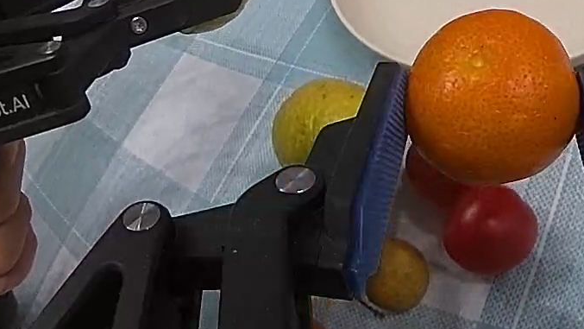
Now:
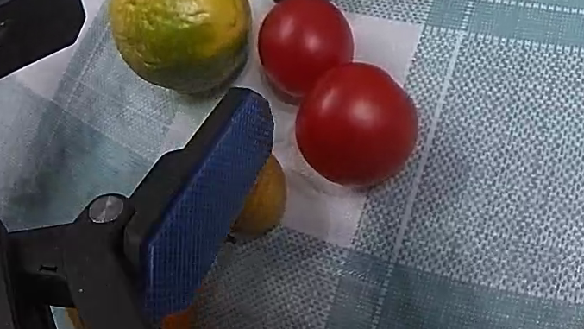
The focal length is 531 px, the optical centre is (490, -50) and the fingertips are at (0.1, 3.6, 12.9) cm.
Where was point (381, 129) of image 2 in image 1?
[513, 232]
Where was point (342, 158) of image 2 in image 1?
[476, 253]
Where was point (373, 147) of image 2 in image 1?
[500, 245]
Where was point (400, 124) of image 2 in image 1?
[522, 227]
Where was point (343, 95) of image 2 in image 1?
[485, 208]
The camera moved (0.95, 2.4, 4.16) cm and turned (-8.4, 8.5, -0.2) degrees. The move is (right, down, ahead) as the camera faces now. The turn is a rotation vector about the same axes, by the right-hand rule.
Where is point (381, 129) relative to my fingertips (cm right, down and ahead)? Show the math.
Same point in image 1: (513, 232)
Lens distortion: too large to triangulate
Depth ~ 11.8 cm
Right of the camera ~ -2.6 cm
Down from the camera ~ 4.2 cm
From the fingertips = (right, down, depth) - fingertips = (-2.6, 4.2, 11.8) - (0.1, 3.6, 12.9) = (-2.7, 0.6, -1.1) cm
Between the fingers? maybe
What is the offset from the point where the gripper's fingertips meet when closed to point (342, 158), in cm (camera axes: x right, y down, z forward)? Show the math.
Same point in image 1: (476, 253)
Lens distortion: too large to triangulate
Depth ~ 11.6 cm
Right of the camera ~ -3.5 cm
Down from the camera ~ 4.9 cm
From the fingertips = (right, down, depth) - fingertips = (-3.5, 4.9, 11.6) - (0.1, 3.6, 12.9) = (-3.6, 1.3, -1.3) cm
Between the fingers? maybe
